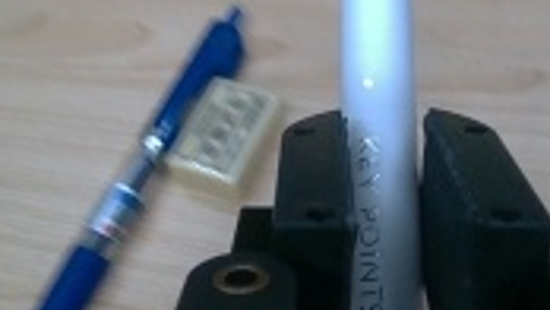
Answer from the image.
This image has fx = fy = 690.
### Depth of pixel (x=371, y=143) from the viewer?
The camera is 10.5 centimeters from pixel (x=371, y=143).

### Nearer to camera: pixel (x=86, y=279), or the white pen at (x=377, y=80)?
Closer: the white pen at (x=377, y=80)

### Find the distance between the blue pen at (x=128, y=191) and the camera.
That's 19.7 centimeters.

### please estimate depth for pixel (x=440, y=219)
It's roughly 9.0 centimeters from the lens.

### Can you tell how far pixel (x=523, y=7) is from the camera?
The camera is 22.2 centimeters from pixel (x=523, y=7).

